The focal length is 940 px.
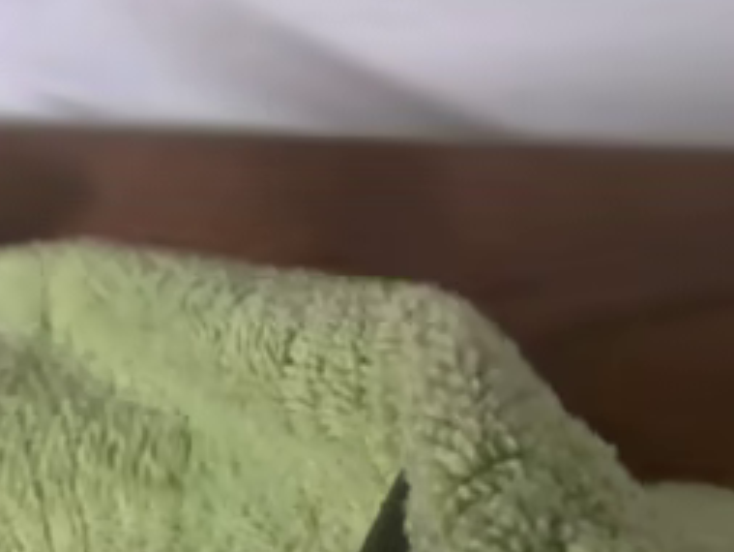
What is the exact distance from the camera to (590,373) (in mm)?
365

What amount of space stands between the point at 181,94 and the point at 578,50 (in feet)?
0.835

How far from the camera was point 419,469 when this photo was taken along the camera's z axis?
0.087m

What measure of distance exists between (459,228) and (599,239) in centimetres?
6.6

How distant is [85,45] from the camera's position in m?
0.544

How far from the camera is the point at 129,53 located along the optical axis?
53.2 centimetres

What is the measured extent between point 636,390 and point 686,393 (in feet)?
0.061

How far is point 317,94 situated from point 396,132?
0.046 metres

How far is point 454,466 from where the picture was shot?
0.083m

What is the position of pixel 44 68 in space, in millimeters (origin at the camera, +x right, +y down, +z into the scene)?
(-196, -128, 586)

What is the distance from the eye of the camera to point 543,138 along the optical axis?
43.7 cm

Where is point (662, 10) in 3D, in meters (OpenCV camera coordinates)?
(0.114, -0.102, 0.347)

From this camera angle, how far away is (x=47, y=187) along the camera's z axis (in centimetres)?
57.5

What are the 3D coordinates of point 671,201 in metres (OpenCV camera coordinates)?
(0.127, -0.031, 0.381)

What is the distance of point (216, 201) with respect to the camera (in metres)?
0.505

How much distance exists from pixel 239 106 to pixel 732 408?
31.9cm

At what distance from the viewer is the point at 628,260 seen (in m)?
0.379

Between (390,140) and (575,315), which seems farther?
(390,140)

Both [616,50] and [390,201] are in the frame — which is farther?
[390,201]

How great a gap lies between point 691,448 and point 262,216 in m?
0.244
